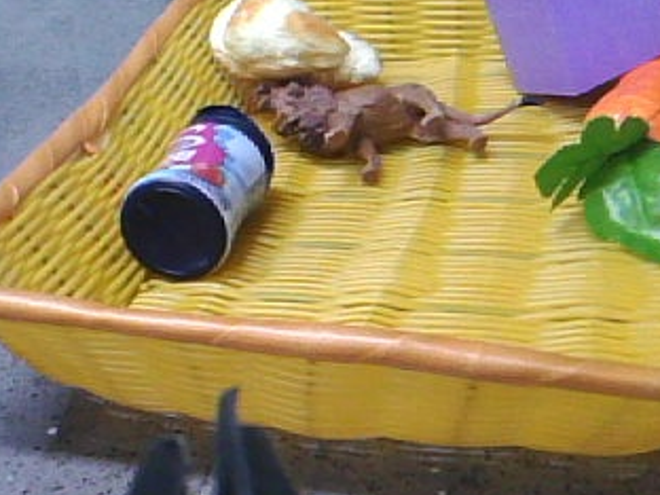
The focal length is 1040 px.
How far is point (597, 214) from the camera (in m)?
0.44
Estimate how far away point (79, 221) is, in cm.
42.6
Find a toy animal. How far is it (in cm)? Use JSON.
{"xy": [377, 121], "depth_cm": 51.2}
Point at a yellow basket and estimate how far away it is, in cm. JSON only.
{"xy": [364, 358], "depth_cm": 28.9}
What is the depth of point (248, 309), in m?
0.42
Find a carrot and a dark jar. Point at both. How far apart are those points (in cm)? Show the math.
Carrot: at (642, 138), depth: about 44.2 cm
Dark jar: at (199, 193), depth: about 41.5 cm
Difference across the image: about 18.8 cm
Depth difference = 44.2 - 41.5 = 2.7 cm
Distance = sqrt(difference across the image^2 + depth difference^2) = sqrt(18.8^2 + 2.7^2) = 19.0 cm
